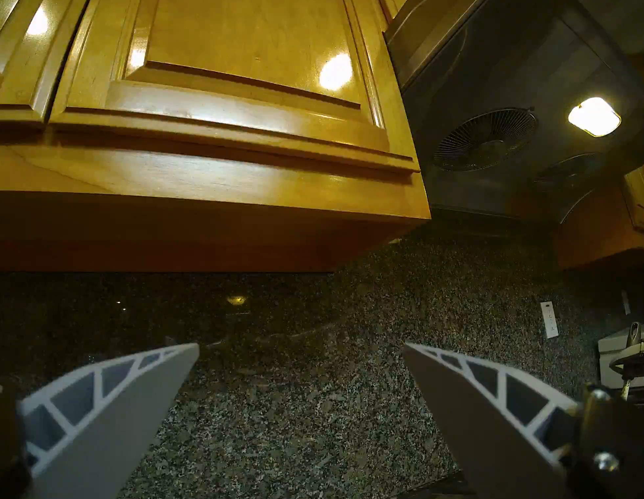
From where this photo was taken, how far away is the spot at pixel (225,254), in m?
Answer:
Around 0.532 m
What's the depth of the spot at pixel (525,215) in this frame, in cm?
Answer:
Around 93.7 cm
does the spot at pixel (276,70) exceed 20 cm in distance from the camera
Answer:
Yes
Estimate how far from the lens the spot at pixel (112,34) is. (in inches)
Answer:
Around 11.0 in
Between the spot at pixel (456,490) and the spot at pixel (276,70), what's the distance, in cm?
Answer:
Around 71.3 cm
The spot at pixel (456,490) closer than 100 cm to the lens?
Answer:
Yes
